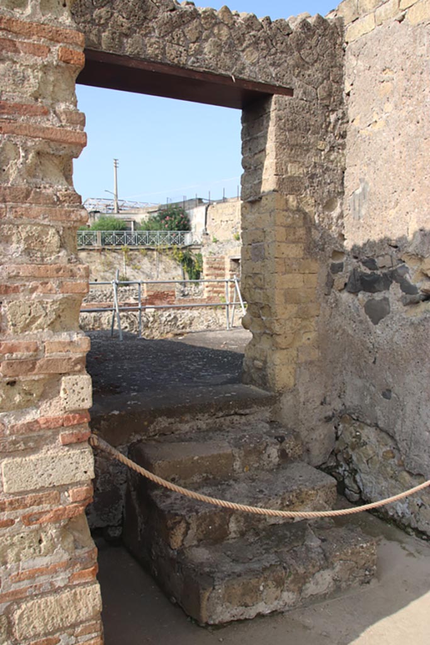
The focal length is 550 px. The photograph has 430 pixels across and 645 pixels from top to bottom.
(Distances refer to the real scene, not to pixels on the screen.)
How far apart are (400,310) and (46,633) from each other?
307 cm

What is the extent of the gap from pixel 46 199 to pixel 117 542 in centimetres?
257

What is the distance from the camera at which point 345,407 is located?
4.62 meters

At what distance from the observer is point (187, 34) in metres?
3.75

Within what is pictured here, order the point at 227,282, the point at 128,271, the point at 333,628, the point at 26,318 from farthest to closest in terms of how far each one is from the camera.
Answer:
the point at 128,271 → the point at 227,282 → the point at 333,628 → the point at 26,318

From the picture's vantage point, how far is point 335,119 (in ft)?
14.4

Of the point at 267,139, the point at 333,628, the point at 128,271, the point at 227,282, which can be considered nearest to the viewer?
the point at 333,628

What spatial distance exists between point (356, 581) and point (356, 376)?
5.42ft

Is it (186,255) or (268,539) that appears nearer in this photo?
(268,539)

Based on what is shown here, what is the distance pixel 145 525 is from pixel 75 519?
1199mm

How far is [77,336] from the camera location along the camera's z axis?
2.18 m

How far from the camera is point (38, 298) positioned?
211cm

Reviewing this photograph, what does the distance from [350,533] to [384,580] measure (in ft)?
1.21

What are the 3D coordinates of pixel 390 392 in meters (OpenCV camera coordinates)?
(1.33, 0.53, 4.17)

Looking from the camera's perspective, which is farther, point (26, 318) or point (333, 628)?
point (333, 628)

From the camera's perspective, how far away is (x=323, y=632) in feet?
9.62

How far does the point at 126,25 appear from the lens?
11.6ft

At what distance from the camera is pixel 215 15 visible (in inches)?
151

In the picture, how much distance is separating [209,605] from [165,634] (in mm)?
301

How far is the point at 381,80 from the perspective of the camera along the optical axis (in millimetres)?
4078

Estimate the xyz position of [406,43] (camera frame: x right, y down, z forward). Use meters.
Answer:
(1.34, -1.95, 3.84)

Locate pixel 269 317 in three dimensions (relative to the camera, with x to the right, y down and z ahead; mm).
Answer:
(424, -37, 4305)
